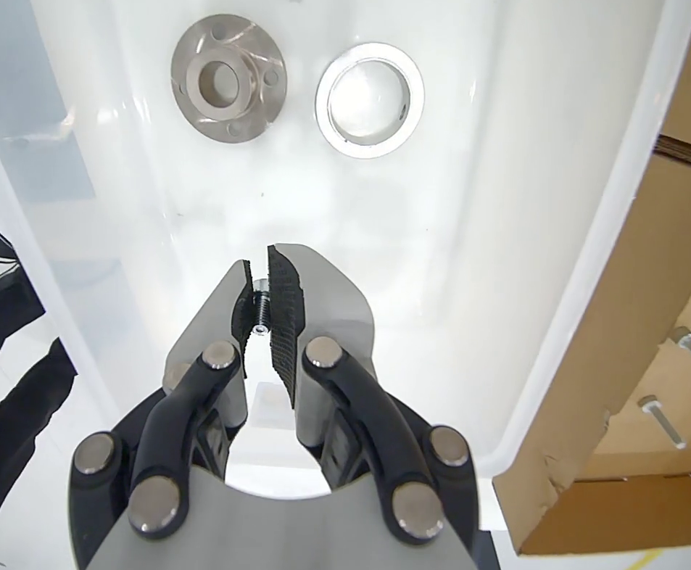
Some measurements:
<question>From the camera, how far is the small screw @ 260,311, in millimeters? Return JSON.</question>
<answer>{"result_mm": 120}</answer>
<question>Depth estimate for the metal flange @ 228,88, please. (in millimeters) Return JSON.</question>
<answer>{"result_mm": 145}</answer>
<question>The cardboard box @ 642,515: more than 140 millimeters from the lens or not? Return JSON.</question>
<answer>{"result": true}</answer>
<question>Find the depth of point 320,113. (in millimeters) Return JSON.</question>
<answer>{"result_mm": 158}</answer>
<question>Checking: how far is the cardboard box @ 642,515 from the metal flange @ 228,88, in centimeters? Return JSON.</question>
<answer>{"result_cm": 47.3}</answer>
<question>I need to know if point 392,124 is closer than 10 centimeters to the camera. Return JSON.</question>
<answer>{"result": false}</answer>
